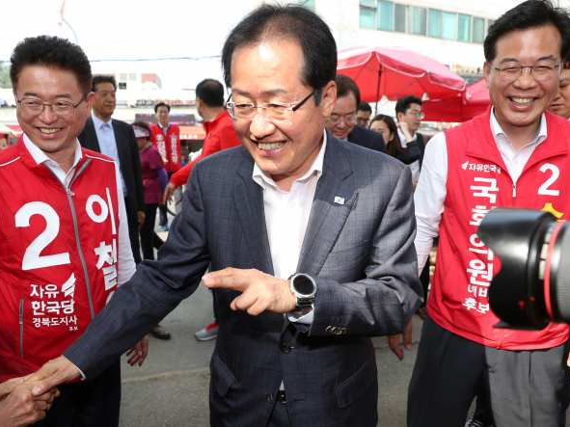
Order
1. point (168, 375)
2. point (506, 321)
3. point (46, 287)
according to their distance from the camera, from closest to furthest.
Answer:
1. point (506, 321)
2. point (46, 287)
3. point (168, 375)

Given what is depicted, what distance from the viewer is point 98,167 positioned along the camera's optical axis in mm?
2055

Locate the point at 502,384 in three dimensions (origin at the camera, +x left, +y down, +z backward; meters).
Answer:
(-0.91, 0.71, -1.90)

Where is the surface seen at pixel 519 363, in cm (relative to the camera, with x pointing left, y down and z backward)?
(-96, 62, -188)

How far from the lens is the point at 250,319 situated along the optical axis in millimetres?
1504

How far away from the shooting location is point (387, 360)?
3742 millimetres

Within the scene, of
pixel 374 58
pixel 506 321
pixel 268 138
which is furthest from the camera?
pixel 374 58

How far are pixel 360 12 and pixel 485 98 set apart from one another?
1465 cm

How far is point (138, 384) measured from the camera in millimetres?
3362

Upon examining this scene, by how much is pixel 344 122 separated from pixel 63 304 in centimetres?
251

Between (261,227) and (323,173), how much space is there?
0.27 m

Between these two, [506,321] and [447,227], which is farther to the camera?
[447,227]

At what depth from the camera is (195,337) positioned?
163 inches

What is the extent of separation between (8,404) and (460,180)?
1.84 m

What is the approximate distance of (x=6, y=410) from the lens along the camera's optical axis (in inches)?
53.0

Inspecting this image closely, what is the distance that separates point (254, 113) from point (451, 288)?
1.20 meters

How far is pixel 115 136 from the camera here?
4.09 m

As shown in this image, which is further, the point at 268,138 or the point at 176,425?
the point at 176,425

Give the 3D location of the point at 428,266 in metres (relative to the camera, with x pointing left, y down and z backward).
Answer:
(-1.24, 0.46, -3.93)

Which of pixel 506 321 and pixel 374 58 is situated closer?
pixel 506 321

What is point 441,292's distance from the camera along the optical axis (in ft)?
6.79

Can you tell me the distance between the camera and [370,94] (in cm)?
895

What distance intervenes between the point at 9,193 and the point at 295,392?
1309 millimetres
